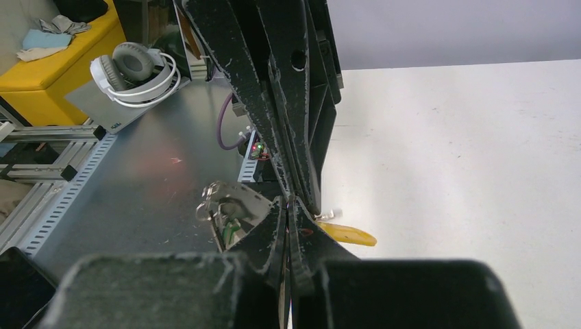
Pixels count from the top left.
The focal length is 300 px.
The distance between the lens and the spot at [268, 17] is 14.2 cm.
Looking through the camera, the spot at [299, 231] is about 9.7 cm away.
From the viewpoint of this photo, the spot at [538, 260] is 39.6 cm away.
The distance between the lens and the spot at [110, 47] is 230.1 cm.
